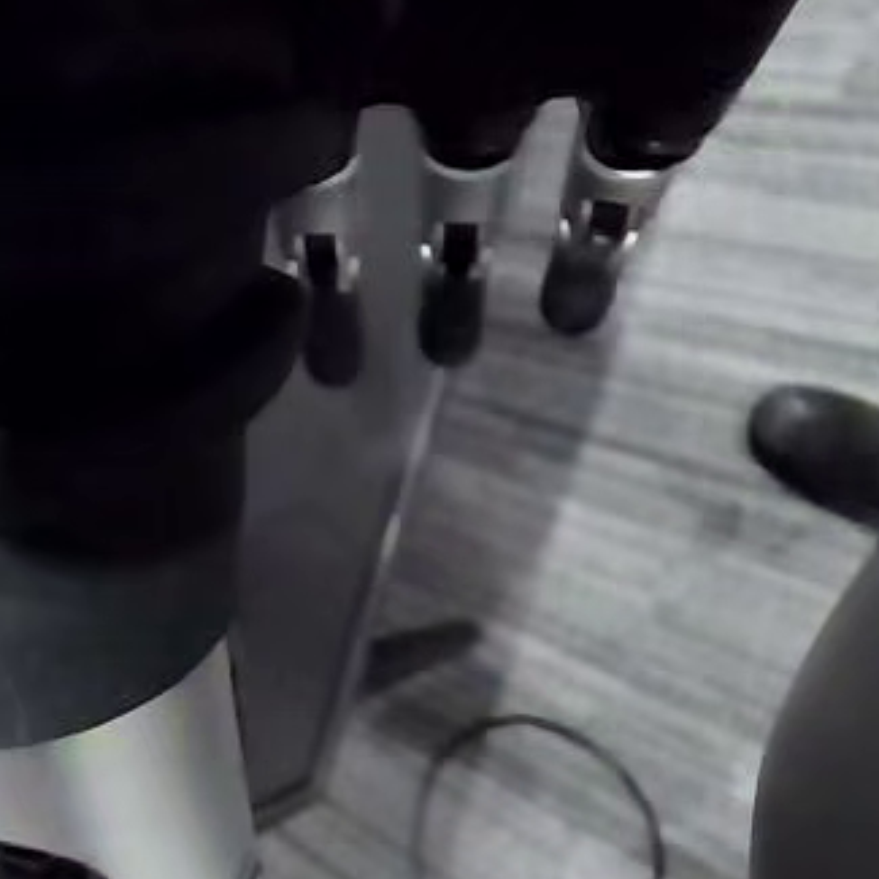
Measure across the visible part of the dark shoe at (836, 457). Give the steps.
True span: about 7.1 cm
Opposite edges: (818, 504), (859, 401)
Apparent span = sqrt((859 - 818)^2 + (504 - 401)^2) = 111 px
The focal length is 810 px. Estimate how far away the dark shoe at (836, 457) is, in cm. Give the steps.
Depth = focal length * true span / apparent span = 810 * 7.1 / 111 = 51.8 cm
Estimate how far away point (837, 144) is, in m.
0.537
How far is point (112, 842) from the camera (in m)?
0.124
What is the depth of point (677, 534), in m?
0.578
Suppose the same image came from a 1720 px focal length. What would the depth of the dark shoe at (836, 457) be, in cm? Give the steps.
Depth = focal length * true span / apparent span = 1720 * 7.1 / 111 = 110.0 cm
